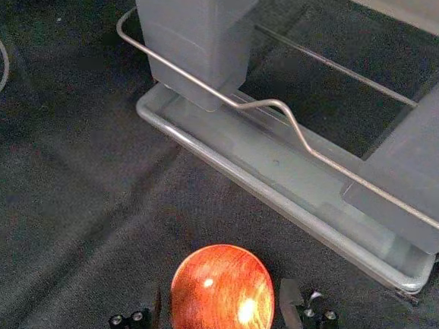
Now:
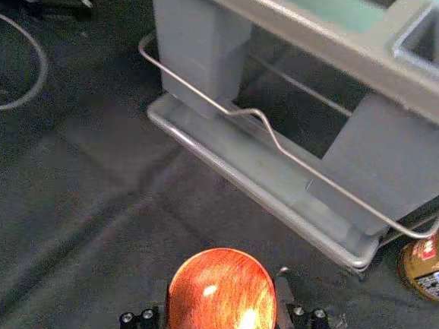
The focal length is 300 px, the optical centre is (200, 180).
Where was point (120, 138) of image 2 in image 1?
[106, 142]
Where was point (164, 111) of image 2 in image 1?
[156, 106]
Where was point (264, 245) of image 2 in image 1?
[288, 265]
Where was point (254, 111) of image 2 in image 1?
[273, 102]
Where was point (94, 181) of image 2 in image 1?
[78, 196]
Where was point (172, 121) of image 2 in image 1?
[167, 118]
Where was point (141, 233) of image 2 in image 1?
[138, 258]
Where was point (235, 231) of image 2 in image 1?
[252, 248]
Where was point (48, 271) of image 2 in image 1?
[28, 313]
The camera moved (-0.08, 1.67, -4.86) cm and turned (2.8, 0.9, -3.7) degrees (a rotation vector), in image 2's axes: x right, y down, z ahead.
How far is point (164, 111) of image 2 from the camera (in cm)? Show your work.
In image 1: (156, 106)
Lens distortion: small
Corrected for the turn = (156, 106) rotated by (-2.8, -0.9, 3.7) degrees = (156, 118)
Shift in x = 156 - 164 = -8 px, too small to triangulate
Estimated depth ~ 28.9 cm
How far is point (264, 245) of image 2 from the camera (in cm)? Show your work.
In image 1: (288, 265)
Lens distortion: small
Corrected for the turn = (288, 265) rotated by (-2.8, -0.9, 3.7) degrees = (278, 286)
Shift in y = 286 - 245 = 41 px
Pixels from centre = 286 - 180 = 106 px
Depth = (focal length * move down - pixels from centre * move ahead) / shift = (300 * 1.67 - 106 * (-4.86)) / 41 = (501 - (-515.16)) / 41 = 1016.16 / 41 = 24.8 cm
